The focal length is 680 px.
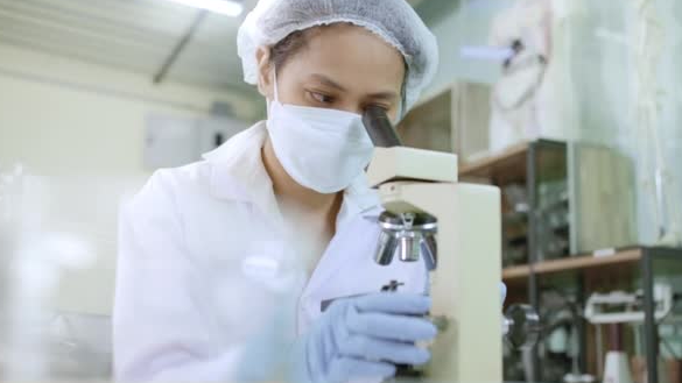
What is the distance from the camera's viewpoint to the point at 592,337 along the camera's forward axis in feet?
6.60

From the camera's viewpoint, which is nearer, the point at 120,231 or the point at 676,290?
the point at 120,231

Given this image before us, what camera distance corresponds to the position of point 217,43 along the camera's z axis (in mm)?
787

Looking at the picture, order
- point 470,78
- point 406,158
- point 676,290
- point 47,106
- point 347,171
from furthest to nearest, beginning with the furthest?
1. point 470,78
2. point 676,290
3. point 347,171
4. point 47,106
5. point 406,158

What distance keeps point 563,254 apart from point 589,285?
116 millimetres

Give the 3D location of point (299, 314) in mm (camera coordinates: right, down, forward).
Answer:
(-47, 137, 759)

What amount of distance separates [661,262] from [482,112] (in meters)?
0.77

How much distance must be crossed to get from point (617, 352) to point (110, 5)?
1.45 metres

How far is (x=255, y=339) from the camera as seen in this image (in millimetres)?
675

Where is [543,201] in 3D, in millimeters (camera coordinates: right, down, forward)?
(637, 33, 2144)

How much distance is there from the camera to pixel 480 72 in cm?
222

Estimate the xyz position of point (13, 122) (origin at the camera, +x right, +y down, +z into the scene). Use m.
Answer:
(-0.33, -0.07, 0.68)

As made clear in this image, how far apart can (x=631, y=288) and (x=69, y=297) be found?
159 centimetres

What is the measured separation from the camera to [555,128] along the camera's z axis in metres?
2.01

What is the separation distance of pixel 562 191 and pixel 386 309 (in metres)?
1.67

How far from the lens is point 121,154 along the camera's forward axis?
0.72m

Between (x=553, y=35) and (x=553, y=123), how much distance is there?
0.86 ft

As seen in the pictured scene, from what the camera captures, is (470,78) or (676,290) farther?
(470,78)

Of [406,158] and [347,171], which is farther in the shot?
[347,171]

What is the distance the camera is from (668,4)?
177 cm

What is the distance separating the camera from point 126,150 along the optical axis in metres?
0.73

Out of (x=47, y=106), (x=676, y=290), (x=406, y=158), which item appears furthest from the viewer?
(x=676, y=290)

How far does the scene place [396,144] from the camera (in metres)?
0.63
